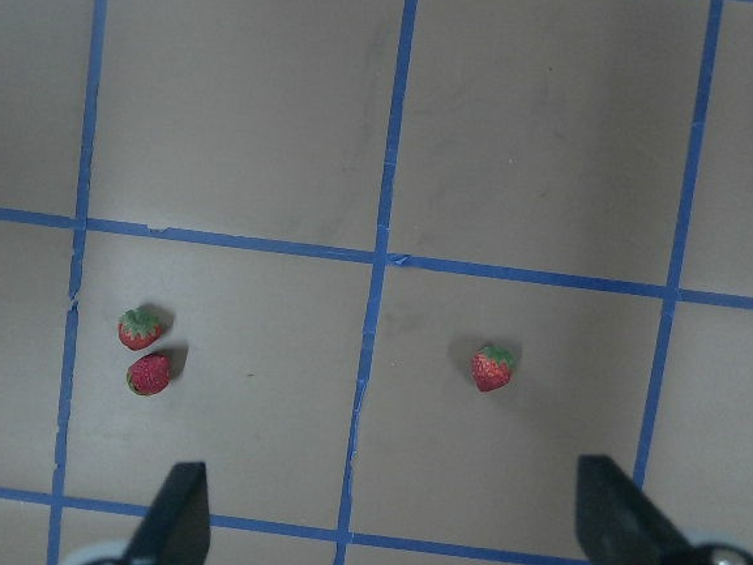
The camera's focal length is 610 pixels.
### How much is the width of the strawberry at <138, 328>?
Looks like 3.1cm.

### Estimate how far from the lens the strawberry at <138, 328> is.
I'd estimate 46.9cm.

